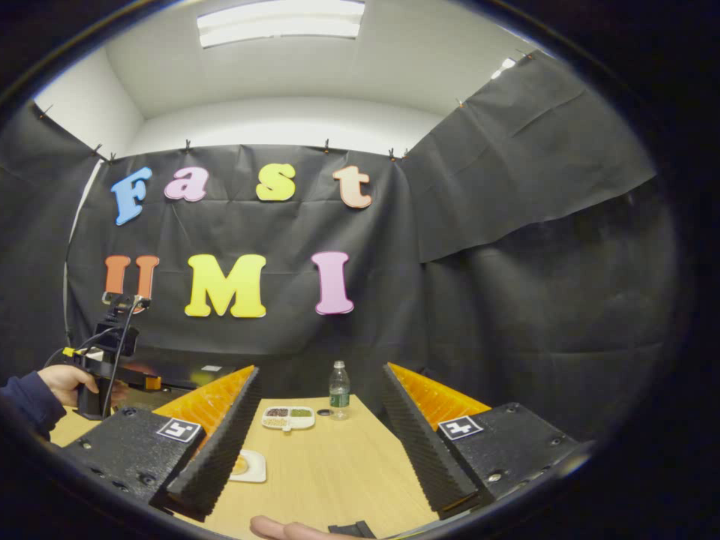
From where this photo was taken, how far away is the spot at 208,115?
Around 114 cm.

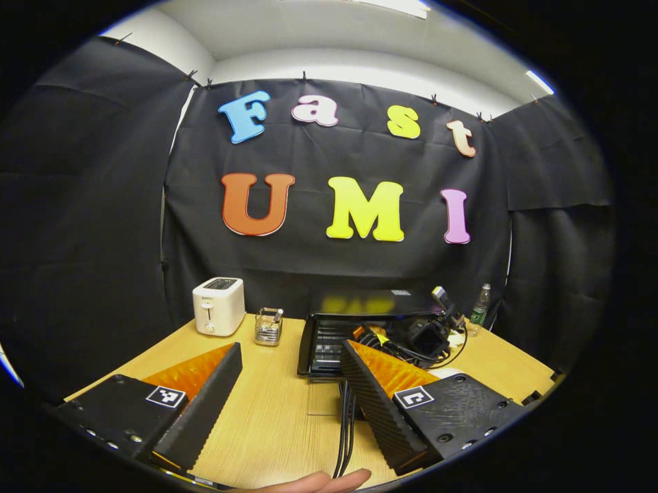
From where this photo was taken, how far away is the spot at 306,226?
Around 86 cm.

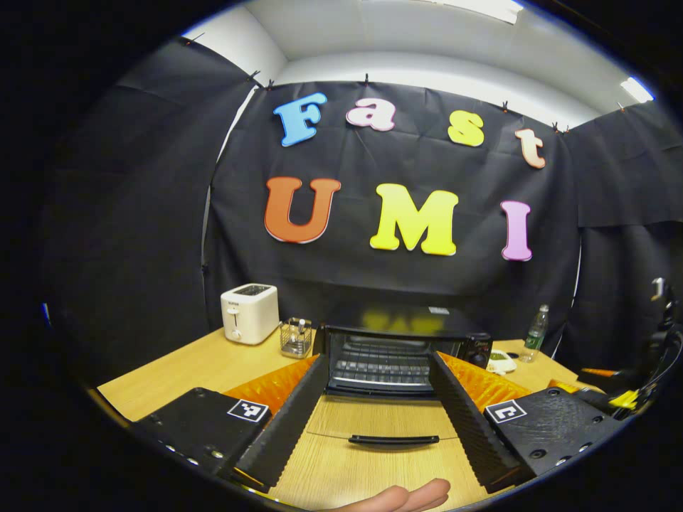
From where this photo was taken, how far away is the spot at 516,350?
Around 53 cm.

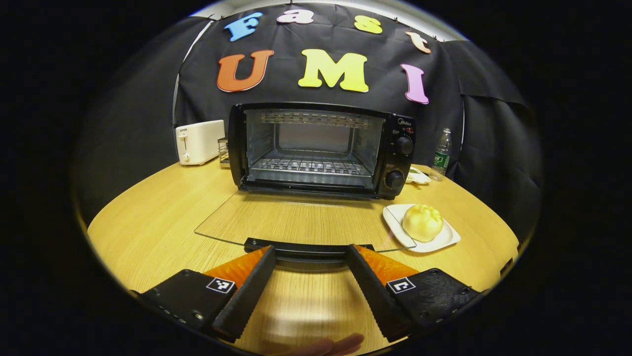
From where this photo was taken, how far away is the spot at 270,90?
Around 59 cm.

